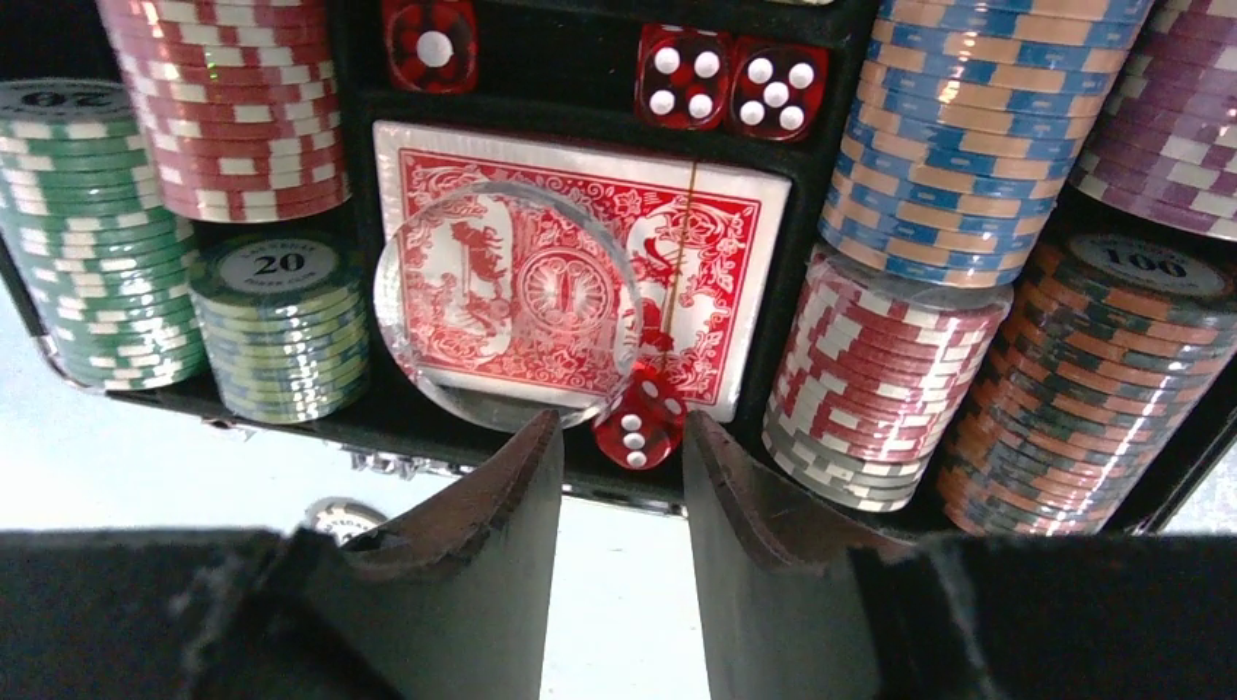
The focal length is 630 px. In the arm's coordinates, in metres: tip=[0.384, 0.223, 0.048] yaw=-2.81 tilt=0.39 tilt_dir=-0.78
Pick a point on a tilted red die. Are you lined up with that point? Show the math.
Tilted red die: at (641, 417)
Going straight down, the gripper lands at: (620, 426)
Error right in the image ≈ 0.005 m
Error up in the image ≈ 0.003 m
Image right, in the arm's axes = (cos(yaw), sin(yaw)) = (cos(-2.81), sin(-2.81)) = (-0.946, -0.326)
Image up, in the arm's axes = (-sin(yaw), cos(yaw)) = (0.326, -0.946)
Move = error right × image right + error up × image up = 0.005 × (-0.946, -0.326) + 0.003 × (0.326, -0.946) = (-0.004, -0.004) m
New position = tip + move = (0.384, 0.223) + (-0.004, -0.004) = (0.380, 0.219) m
Distance to move = √((-0.004)² + (-0.004)²) = 0.006 m
Lined up (within 0.02 m)? 0.006 < 0.02, so yes
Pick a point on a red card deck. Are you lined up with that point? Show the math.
Red card deck: at (584, 279)
Going straight down, the gripper lands at: (620, 426)
Error right in the image ≈ -0.010 m
Error up in the image ≈ 0.032 m
Image right, in the arm's axes = (cos(yaw), sin(yaw)) = (cos(-2.81), sin(-2.81)) = (-0.946, -0.326)
Image up, in the arm's axes = (-sin(yaw), cos(yaw)) = (0.326, -0.946)
Move = error right × image right + error up × image up = -0.010 × (-0.946, -0.326) + 0.032 × (0.326, -0.946) = (0.020, -0.027) m
New position = tip + move = (0.384, 0.223) + (0.020, -0.027) = (0.404, 0.196) m
Distance to move = √(0.020² + (-0.027)²) = 0.034 m
Lined up (within 0.02 m)? 0.034 ≥ 0.02, so no
